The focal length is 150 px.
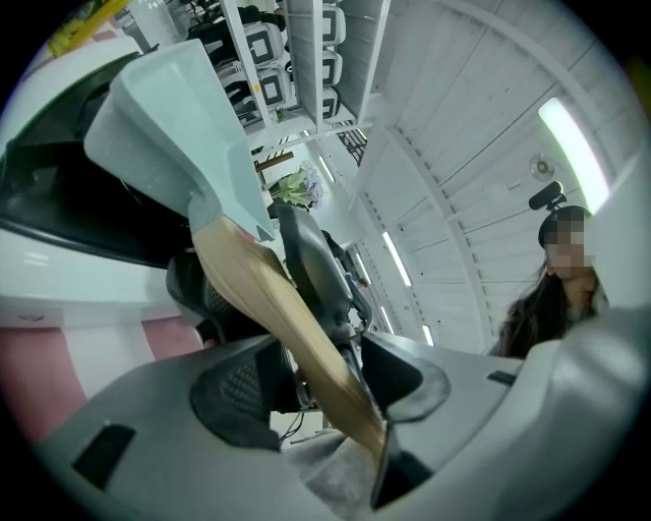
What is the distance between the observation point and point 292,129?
1311 millimetres

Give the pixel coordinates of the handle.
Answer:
(296, 327)

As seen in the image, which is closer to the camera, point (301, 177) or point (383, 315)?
point (301, 177)

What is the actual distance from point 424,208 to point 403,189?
0.543 metres

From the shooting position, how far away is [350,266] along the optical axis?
4529 mm

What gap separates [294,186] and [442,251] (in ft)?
8.597

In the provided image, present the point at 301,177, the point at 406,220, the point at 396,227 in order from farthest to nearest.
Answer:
the point at 396,227 → the point at 406,220 → the point at 301,177

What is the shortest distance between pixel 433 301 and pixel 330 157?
4712mm

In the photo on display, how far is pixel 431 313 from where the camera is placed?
294.0 cm

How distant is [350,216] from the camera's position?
166.49 inches

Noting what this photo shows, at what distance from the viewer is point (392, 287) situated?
13.398 feet

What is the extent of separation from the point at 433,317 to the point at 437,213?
2.434 m

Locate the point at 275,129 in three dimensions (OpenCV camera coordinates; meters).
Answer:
(-0.507, -1.334, 1.242)

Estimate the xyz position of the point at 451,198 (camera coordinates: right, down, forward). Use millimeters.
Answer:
(1655, -817, 1612)

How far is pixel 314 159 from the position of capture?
4.213 metres

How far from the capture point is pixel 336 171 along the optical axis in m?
4.107

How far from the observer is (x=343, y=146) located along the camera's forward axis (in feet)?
12.172
